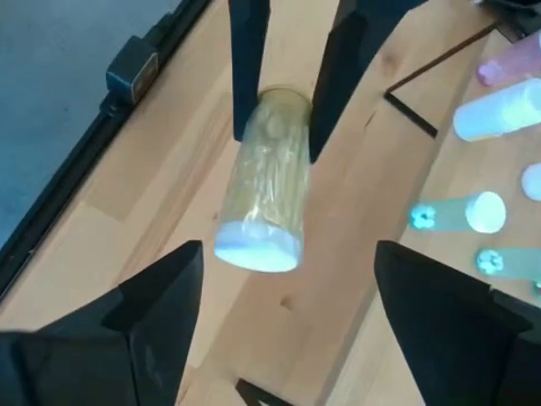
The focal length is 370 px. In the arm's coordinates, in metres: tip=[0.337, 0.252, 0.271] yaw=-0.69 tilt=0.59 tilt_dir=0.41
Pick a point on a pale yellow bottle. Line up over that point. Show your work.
Pale yellow bottle: pixel (258, 237)
Spot straight below the gripper: (283, 263)
Offset right in the image ≈ -0.010 m
Offset up in the image ≈ 0.007 m
Image right, in the arm's axes = (cos(yaw), sin(yaw)) = (cos(-0.69), sin(-0.69)) = (0.771, -0.637)
Image up, in the arm's axes = (-sin(yaw), cos(yaw)) = (0.637, 0.771)
Move = offset right × image right + offset up × image up = -0.010 × (0.771, -0.637) + 0.007 × (0.637, 0.771) = (-0.003, 0.012) m
Goal = tip + move = (0.337, 0.252) + (-0.003, 0.012) = (0.334, 0.264) m
Length of the move = √((-0.003)² + 0.012²) = 0.012 m
Lined up before moving (within 0.02 m)? 0.012 < 0.02, so yes
